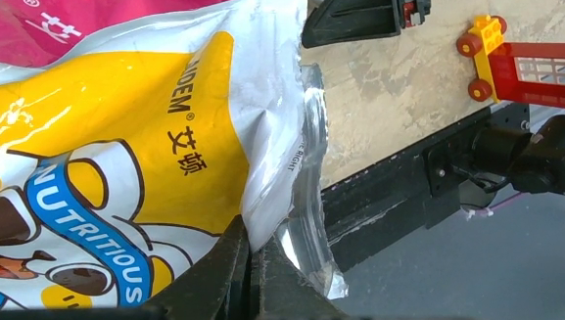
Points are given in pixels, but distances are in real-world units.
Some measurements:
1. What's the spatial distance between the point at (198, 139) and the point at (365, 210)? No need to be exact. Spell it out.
forty centimetres
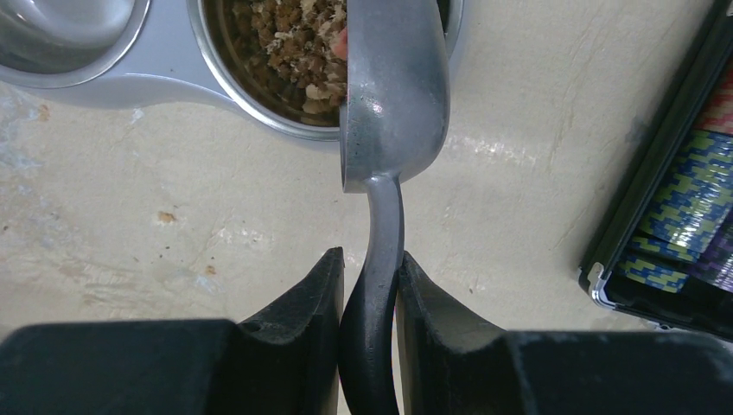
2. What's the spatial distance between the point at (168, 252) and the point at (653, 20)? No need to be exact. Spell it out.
thirty-six centimetres
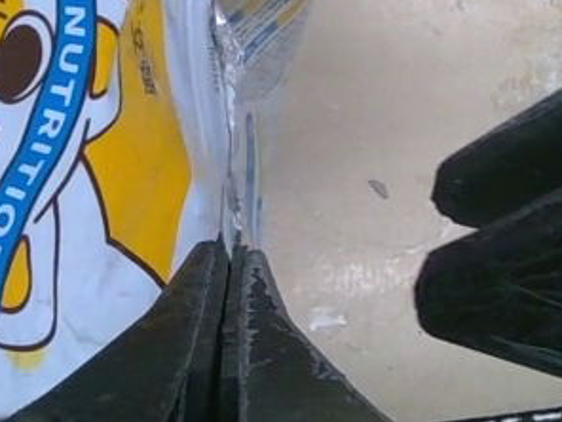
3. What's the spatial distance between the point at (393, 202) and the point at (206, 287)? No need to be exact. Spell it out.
thirty-four centimetres
